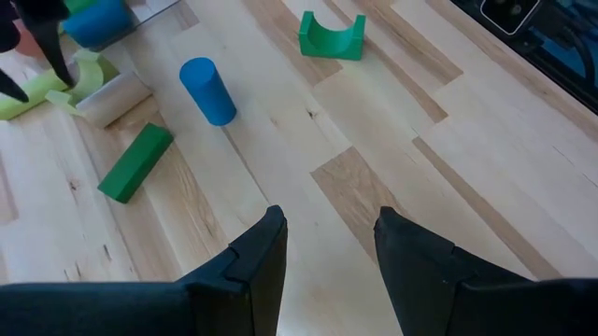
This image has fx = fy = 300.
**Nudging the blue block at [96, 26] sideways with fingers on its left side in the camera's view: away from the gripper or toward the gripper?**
toward the gripper

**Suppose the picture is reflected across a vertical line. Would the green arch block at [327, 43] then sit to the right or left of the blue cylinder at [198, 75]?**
left

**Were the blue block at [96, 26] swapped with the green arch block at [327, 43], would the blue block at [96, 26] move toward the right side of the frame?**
yes

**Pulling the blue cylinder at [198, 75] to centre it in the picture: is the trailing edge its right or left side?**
left

